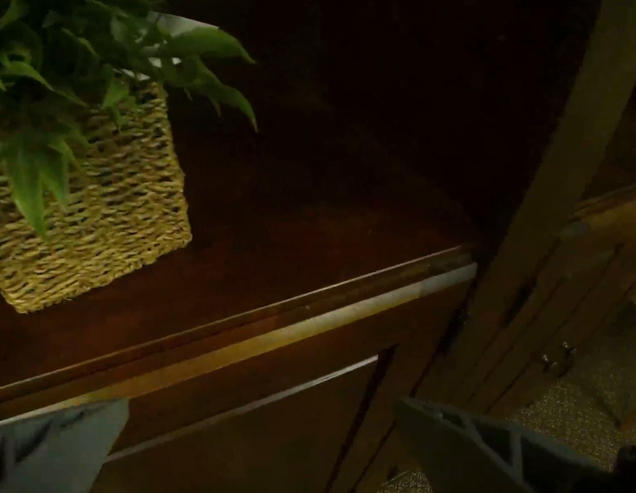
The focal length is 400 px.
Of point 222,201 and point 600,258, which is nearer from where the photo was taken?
point 222,201

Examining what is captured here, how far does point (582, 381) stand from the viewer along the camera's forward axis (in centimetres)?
113.5

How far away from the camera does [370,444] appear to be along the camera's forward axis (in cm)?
48.3

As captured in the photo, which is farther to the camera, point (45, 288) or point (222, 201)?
point (222, 201)

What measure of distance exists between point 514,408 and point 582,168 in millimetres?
803

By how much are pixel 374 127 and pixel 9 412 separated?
386 millimetres

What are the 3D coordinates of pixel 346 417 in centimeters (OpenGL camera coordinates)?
(3.1, -16.8, -37.9)

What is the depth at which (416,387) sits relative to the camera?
0.410 meters

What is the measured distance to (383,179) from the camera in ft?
1.162

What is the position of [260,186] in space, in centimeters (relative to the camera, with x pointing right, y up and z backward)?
(-4.6, 5.1, -33.2)

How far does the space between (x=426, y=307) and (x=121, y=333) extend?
0.211m

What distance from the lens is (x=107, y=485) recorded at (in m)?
0.247

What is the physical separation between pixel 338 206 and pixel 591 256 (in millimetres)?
287

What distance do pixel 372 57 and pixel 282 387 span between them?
0.314 m

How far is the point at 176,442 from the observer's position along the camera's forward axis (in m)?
0.254

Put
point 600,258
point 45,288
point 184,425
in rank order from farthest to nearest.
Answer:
point 600,258 > point 184,425 > point 45,288

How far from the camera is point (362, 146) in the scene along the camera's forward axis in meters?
0.395

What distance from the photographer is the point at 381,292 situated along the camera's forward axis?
0.882 feet

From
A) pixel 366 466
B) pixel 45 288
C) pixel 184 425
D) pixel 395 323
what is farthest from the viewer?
pixel 366 466

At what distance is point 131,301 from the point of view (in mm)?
228

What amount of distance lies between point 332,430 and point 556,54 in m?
0.359

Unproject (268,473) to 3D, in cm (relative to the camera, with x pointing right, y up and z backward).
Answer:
(-4.9, -24.2, -39.1)
